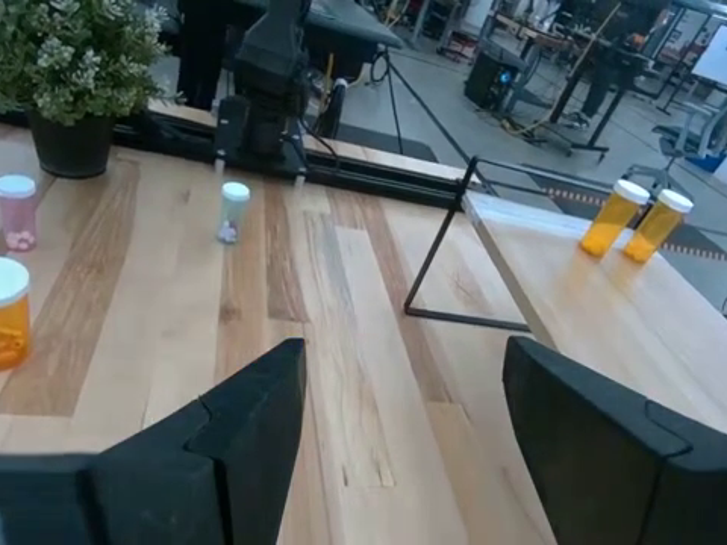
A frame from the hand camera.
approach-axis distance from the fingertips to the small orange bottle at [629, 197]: 280 millimetres
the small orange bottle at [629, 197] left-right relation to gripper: right
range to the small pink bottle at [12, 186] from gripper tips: 410 millimetres
